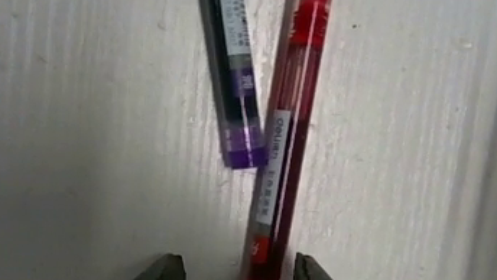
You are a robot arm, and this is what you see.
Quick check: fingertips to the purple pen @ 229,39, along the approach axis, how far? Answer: The axial distance from the jaws to the purple pen @ 229,39 is 4 cm.
